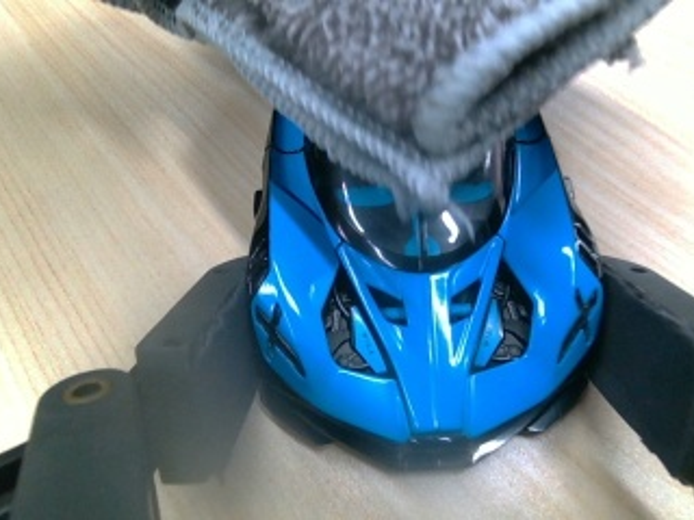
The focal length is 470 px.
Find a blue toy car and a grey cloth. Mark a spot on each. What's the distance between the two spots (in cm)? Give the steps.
Blue toy car: at (423, 313), depth ~ 7.6 cm
Grey cloth: at (408, 81), depth ~ 6.8 cm
Difference in the image plane ~ 3.5 cm
Depth difference = 7.6 - 6.8 = 0.8 cm
Distance = sqrt(difference in the image plane**2 + depth difference**2) = sqrt(3.5**2 + 0.8**2) = 3.6 cm
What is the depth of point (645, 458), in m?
0.094
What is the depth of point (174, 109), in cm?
14.6
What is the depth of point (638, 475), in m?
0.092
